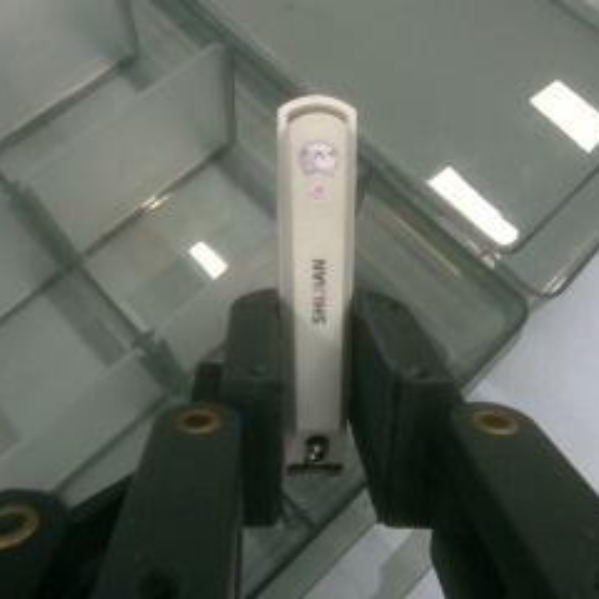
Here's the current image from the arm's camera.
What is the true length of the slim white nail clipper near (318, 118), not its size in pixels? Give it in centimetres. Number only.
6

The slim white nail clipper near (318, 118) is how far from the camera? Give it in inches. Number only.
4

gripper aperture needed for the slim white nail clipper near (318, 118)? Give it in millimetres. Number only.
12

